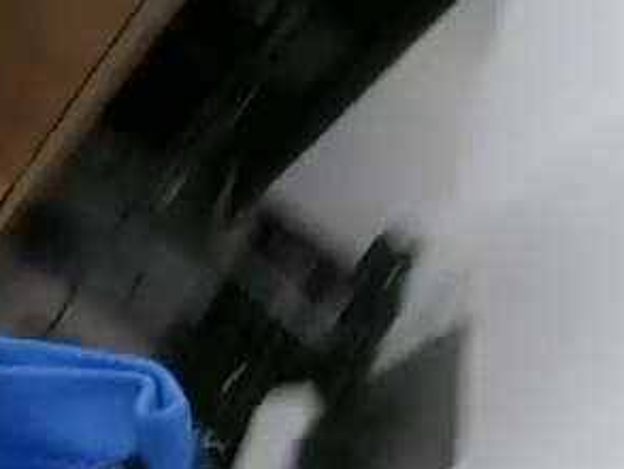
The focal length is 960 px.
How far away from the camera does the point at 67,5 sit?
911 mm

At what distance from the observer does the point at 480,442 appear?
0.926m

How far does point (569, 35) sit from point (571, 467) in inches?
22.95

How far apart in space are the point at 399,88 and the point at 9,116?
61.0 centimetres

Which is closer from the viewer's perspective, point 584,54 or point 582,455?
point 582,455

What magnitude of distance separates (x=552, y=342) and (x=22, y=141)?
57.2 cm

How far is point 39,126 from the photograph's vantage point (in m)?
0.999

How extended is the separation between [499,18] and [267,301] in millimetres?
487

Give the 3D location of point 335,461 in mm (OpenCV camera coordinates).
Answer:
(28, 269, 1133)

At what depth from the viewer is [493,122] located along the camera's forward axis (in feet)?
4.079

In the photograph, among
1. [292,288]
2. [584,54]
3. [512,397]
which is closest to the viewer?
[512,397]

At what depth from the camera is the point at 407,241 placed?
1.277 meters

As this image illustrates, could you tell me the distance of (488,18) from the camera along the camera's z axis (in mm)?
1343

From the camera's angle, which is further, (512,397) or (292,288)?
(292,288)

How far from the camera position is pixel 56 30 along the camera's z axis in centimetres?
92.7

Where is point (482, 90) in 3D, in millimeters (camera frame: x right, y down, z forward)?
(218, -184, 1295)

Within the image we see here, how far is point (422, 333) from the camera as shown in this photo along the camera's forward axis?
1125mm

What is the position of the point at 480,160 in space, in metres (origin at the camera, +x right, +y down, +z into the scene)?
(0.206, -0.089, 1.227)

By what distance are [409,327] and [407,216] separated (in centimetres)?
19.8

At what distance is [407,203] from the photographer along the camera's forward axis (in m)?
1.320

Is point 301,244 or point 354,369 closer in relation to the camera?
point 354,369

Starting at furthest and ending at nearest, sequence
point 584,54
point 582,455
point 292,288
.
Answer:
1. point 292,288
2. point 584,54
3. point 582,455

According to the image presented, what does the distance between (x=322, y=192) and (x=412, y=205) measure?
0.665 ft
